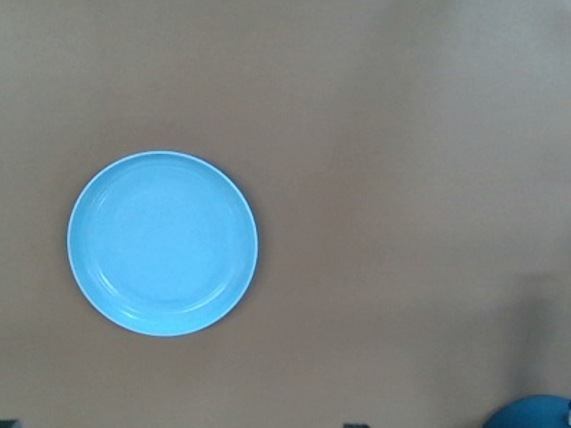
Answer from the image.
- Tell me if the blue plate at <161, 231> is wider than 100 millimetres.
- yep
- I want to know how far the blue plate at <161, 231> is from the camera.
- 582 millimetres
